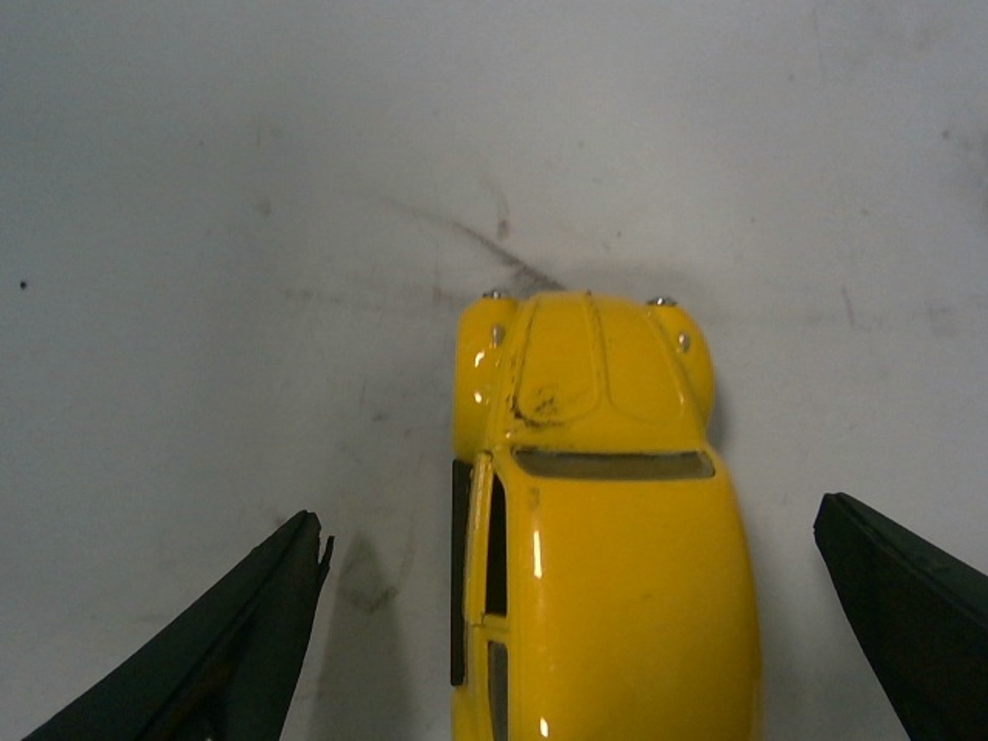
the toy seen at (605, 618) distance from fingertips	2.5 cm
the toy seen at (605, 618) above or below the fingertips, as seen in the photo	below
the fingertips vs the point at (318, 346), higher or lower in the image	lower
